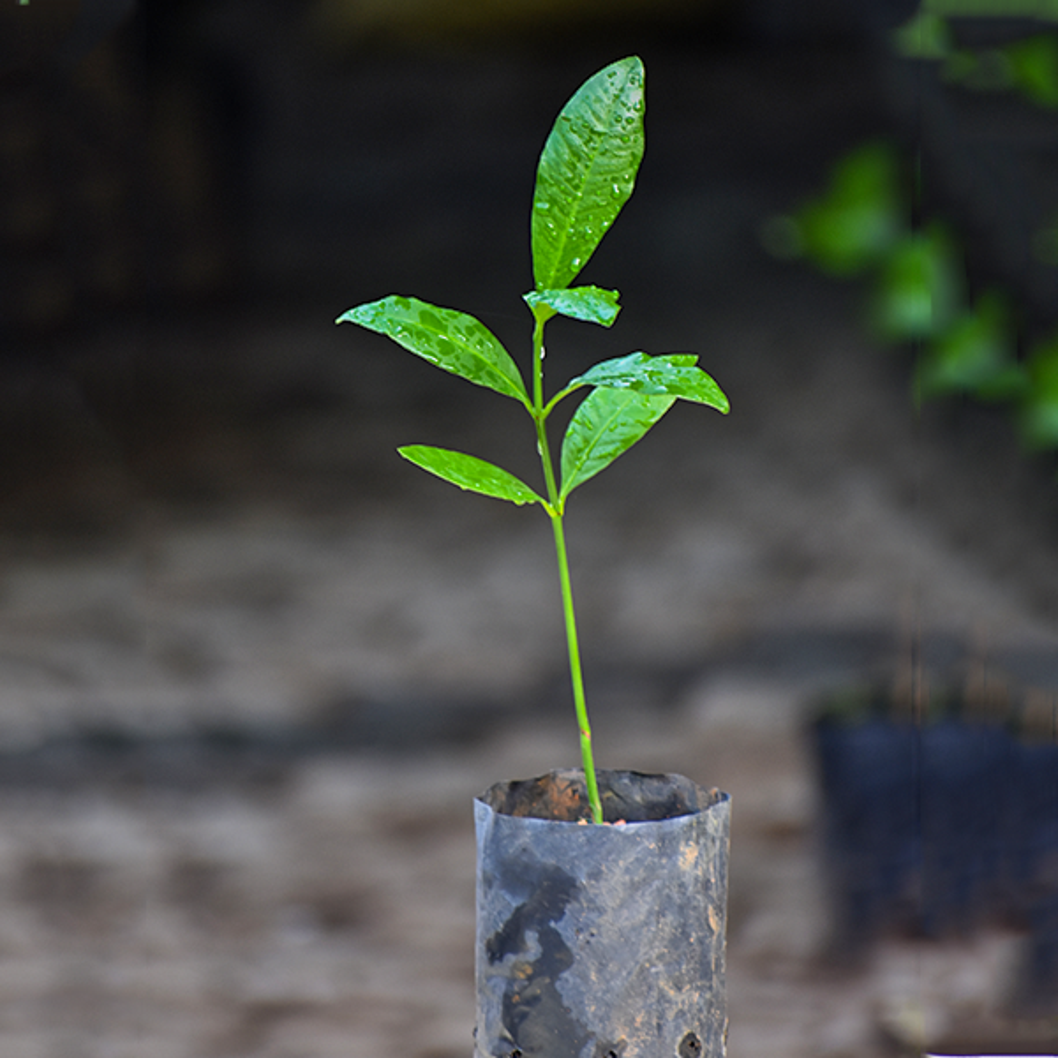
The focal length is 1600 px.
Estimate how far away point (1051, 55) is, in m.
0.558
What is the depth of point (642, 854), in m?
0.399
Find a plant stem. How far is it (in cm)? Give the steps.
Position in the image: (565, 570)
Endpoints: (536, 316), (596, 820)
Span in the image = sqrt((596 - 536)**2 + (820 - 316)**2) = 508 px
True span ~ 13.4 cm
Depth = focal length * true span / span in the image = 1600 * 13.4 / 508 = 42.2 cm
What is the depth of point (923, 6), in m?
0.558
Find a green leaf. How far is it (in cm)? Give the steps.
Position in the image: (586, 171)
Endpoints: (543, 290), (626, 59)
Span in the image = sqrt((626 - 543)**2 + (290 - 59)**2) = 245 px
True span ~ 6.4 cm
Depth = focal length * true span / span in the image = 1600 * 6.4 / 245 = 41.8 cm
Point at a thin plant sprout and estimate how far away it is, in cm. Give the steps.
Position in the image: (612, 385)
Endpoints: (591, 78), (591, 819)
Span in the image = 819 - 78 = 741 px
True span ~ 19.2 cm
Depth = focal length * true span / span in the image = 1600 * 19.2 / 741 = 41.5 cm
